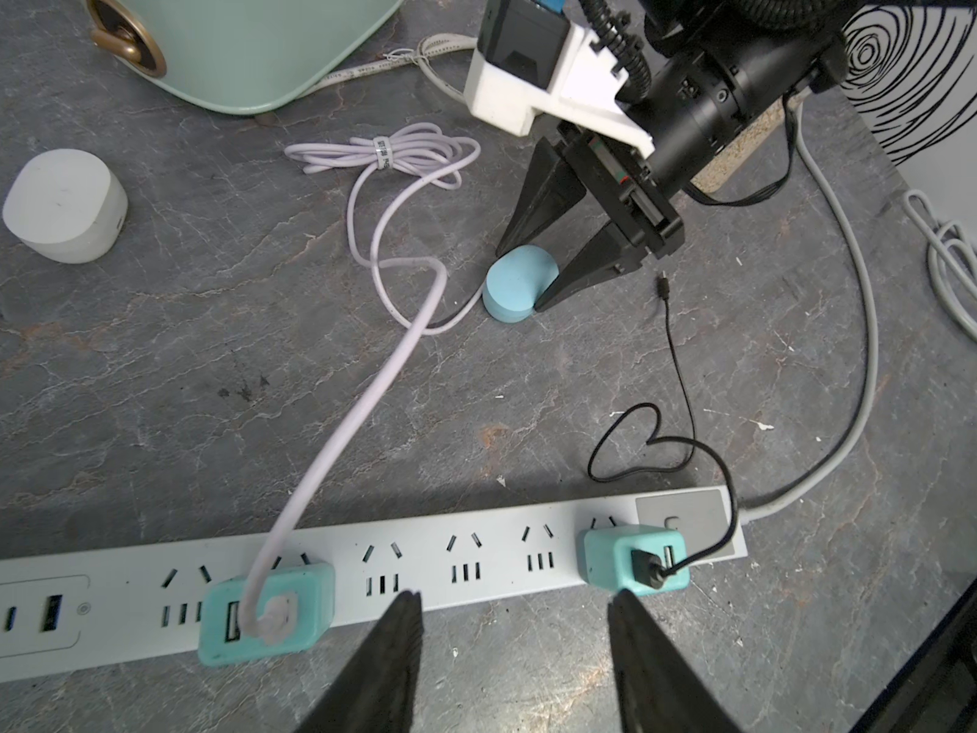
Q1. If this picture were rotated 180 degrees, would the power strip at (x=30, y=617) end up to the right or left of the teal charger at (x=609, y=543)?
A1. right

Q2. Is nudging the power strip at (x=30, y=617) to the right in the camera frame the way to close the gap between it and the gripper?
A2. yes

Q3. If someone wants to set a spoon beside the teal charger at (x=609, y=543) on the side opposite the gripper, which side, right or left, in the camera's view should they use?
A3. right

